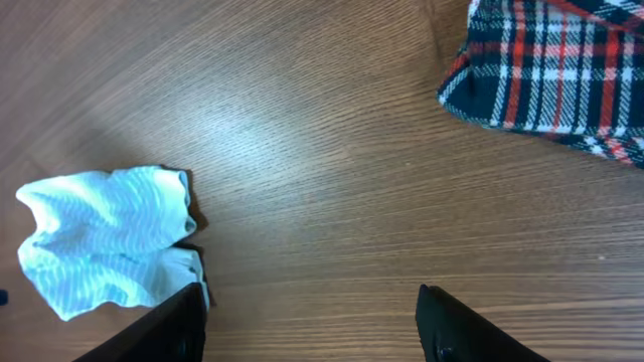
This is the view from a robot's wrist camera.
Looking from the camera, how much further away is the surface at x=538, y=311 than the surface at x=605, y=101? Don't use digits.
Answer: six centimetres
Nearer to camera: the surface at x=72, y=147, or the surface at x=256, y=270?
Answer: the surface at x=256, y=270
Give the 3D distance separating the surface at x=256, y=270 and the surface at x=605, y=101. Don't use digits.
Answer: twenty-seven centimetres
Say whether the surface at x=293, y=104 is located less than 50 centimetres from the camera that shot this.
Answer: yep
